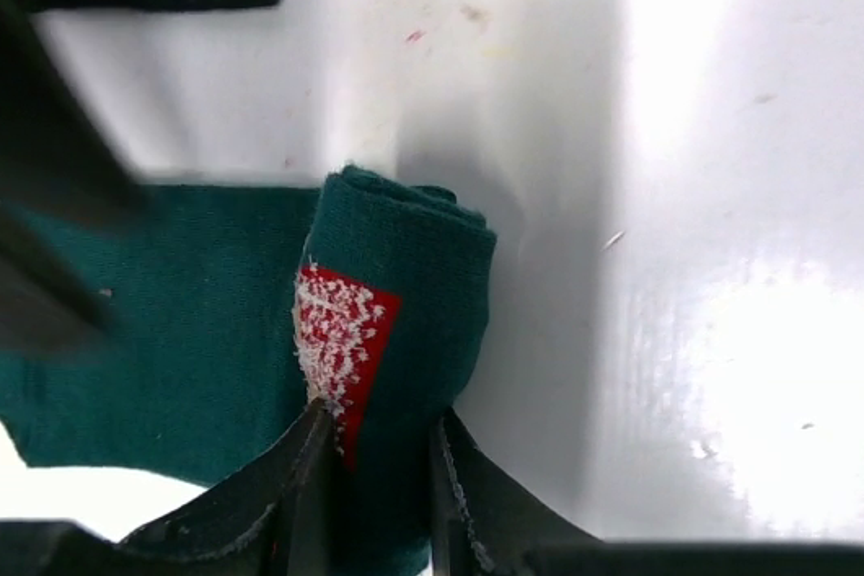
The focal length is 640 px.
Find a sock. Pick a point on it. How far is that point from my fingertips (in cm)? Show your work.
Where the fingertips would meet: at (387, 414), depth ~ 14.9 cm
Sock: at (392, 284), depth ~ 11.8 cm
Forward = object depth - fingertip depth = 11.8 - 14.9 = -3.1 cm
Right of the fingertips ~ 0.2 cm
Down from the fingertips ~ -2.8 cm
Straight-line distance = sqrt(forward**2 + right**2 + down**2) = sqrt((-3.1)**2 + 0.2**2 + (-2.8)**2) = 4.2 cm
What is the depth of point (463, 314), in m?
0.124
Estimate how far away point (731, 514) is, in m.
0.140
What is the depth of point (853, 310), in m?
0.126
